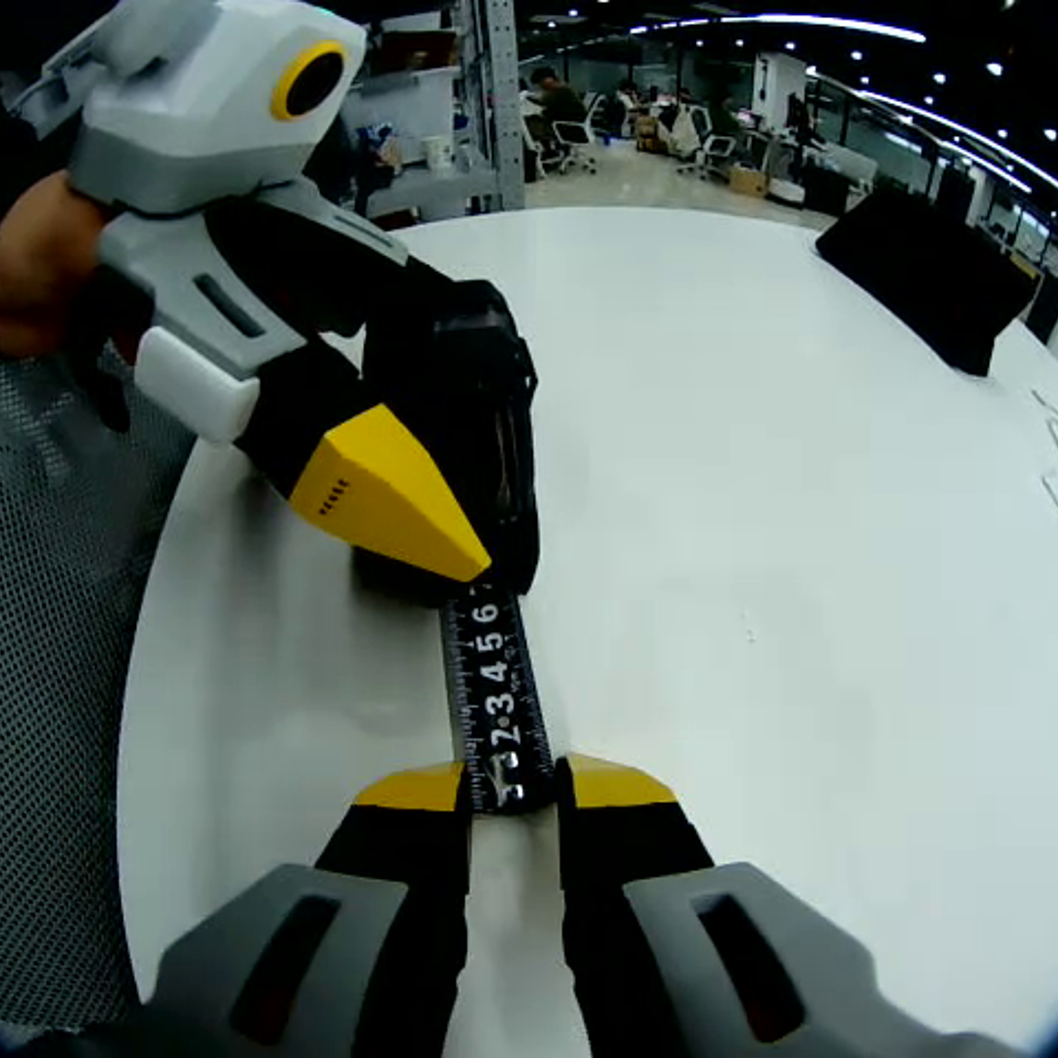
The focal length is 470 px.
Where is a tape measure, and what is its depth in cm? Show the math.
Pixel: (494, 699)
Edge pixels: (453, 708), (537, 690)
Span in pixels = √((537 − 453)² + (708 − 690)²) = 86 px
Real span ≈ 2.4 cm
Depth = focal length × real span ÷ span in pixels = 470 × 2.4 ÷ 86 = 13.1 cm
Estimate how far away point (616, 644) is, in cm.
14.4
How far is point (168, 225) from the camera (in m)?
0.089
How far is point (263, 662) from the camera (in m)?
0.148
